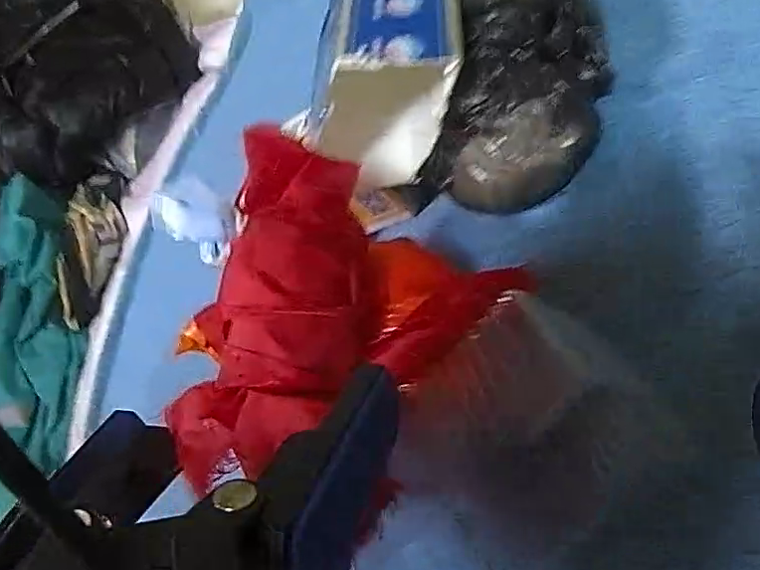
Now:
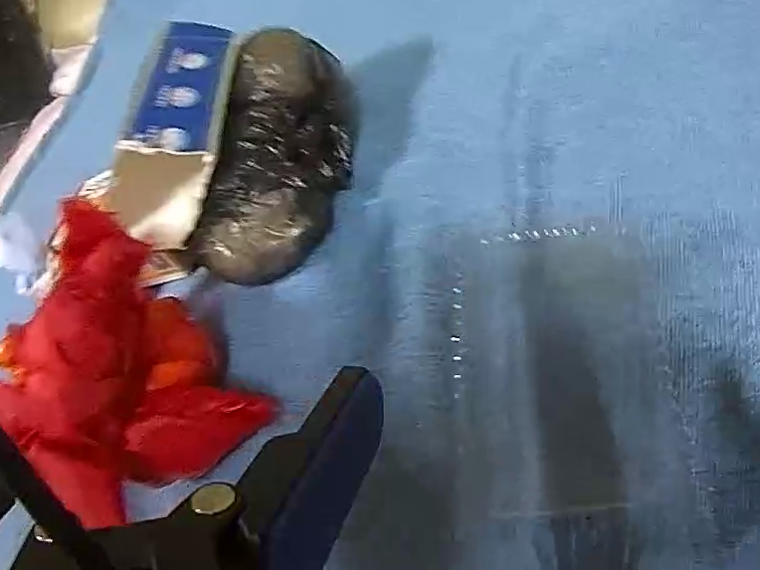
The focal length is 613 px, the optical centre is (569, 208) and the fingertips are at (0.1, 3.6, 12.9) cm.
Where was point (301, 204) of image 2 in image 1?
[568, 111]
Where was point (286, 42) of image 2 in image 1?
out of view
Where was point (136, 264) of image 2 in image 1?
[348, 205]
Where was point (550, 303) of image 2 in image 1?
out of view
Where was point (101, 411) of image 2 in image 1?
[333, 350]
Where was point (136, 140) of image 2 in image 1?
[358, 56]
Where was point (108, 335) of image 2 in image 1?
[335, 266]
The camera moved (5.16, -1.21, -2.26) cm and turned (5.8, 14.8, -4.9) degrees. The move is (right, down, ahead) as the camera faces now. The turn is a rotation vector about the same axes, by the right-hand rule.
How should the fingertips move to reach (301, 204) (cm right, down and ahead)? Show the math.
In image 1: (568, 111)
Lens distortion: too large to triangulate
Depth by eye ≈ 21.3 cm
Right of the camera ≈ -10.0 cm
Down from the camera ≈ -0.1 cm
From the fingertips = (right, down, depth) - fingertips = (-10.0, -0.1, 21.3) - (0.1, 3.6, 12.9) = (-10.1, -3.7, 8.4) cm
Between the fingers? no
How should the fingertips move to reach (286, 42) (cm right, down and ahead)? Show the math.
In image 1: out of view, so can't triangulate
Depth by eye ≈ 24.0 cm
Right of the camera ≈ -12.3 cm
Down from the camera ≈ -7.2 cm
From the fingertips = (right, down, depth) - fingertips = (-12.3, -7.2, 24.0) - (0.1, 3.6, 12.9) = (-12.4, -10.8, 11.1) cm
Between the fingers? no
